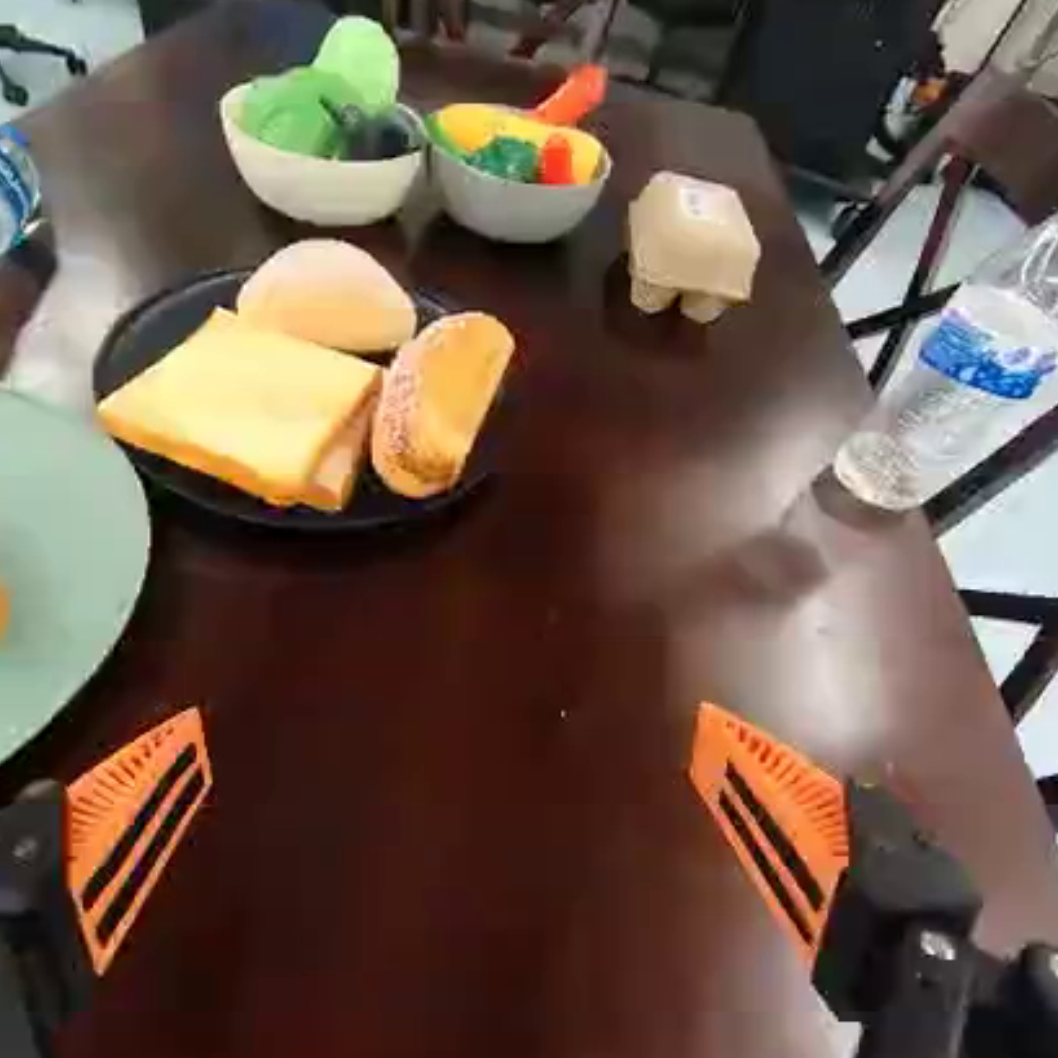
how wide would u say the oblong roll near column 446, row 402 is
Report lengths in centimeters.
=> approx. 6 centimeters
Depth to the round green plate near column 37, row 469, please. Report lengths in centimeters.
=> approx. 32 centimeters
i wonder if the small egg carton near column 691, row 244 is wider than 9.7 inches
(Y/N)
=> N
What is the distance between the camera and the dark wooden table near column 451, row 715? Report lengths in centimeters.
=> approx. 28 centimeters
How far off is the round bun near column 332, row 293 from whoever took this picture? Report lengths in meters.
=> approx. 0.39 meters
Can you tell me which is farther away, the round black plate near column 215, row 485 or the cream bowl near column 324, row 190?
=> the cream bowl
